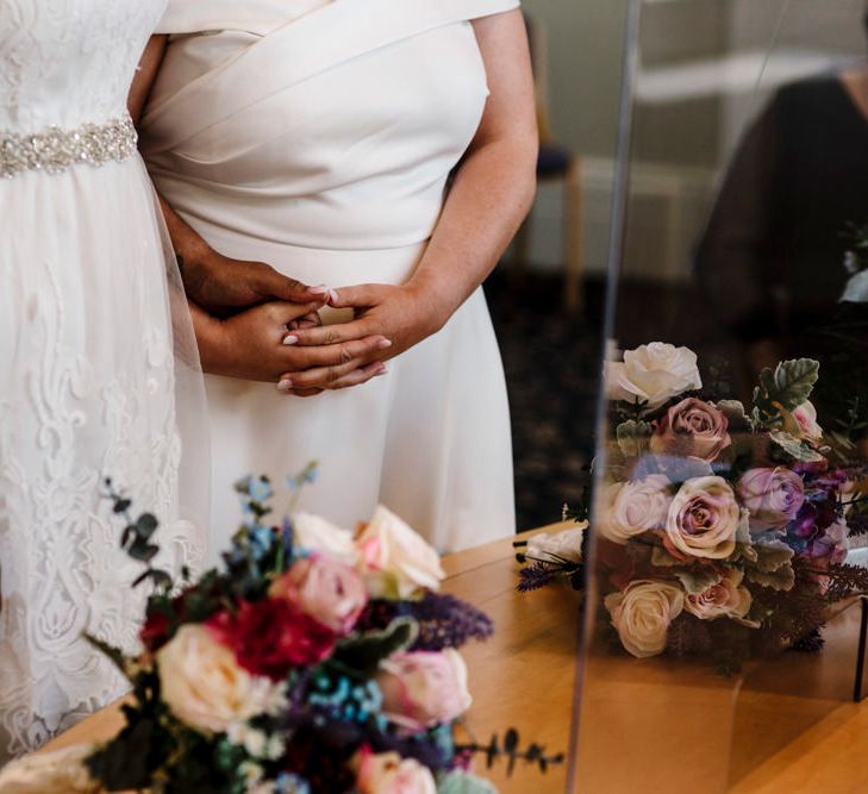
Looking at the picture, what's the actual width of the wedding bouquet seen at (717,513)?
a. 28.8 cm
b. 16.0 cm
a
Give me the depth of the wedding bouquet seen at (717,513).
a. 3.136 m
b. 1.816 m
b
